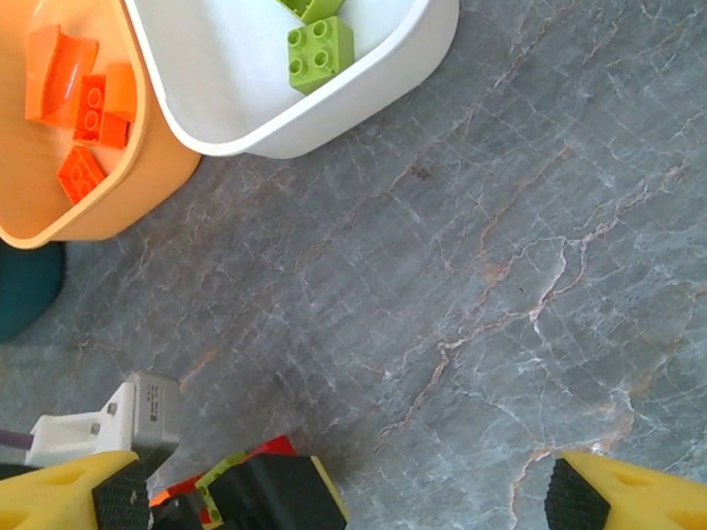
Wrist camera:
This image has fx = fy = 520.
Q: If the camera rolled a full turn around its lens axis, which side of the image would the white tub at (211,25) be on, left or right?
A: left
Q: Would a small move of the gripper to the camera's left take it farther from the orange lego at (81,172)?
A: no
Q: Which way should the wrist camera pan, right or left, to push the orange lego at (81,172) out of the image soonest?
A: right
